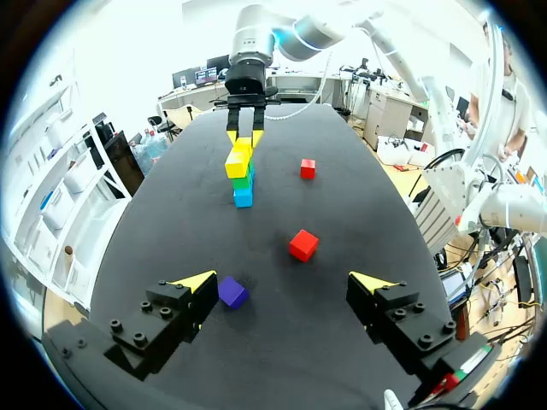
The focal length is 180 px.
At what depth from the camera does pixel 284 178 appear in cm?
39.1

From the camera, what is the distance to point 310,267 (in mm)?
254

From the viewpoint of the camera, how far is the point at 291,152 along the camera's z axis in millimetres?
468

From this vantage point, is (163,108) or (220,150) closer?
(220,150)

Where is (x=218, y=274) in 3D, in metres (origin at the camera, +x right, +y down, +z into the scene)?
(-0.096, 0.099, 0.247)

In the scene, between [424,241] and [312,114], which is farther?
[312,114]

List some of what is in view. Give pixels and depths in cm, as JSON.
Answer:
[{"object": "purple cube", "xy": [232, 293], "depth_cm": 20.3}]

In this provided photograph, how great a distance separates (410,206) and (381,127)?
4.253 ft

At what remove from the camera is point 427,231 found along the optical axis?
0.522 metres

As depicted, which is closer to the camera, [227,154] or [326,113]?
[227,154]

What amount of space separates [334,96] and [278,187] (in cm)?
295.9

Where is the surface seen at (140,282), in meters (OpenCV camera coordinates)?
(-0.249, 0.129, 0.225)

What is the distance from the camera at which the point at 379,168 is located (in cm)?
41.7

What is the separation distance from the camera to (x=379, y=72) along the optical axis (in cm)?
147.3

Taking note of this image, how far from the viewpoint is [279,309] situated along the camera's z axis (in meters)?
0.213

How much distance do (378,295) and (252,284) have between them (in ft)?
0.667

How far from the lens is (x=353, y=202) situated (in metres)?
0.339

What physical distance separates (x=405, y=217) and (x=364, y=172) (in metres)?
0.155
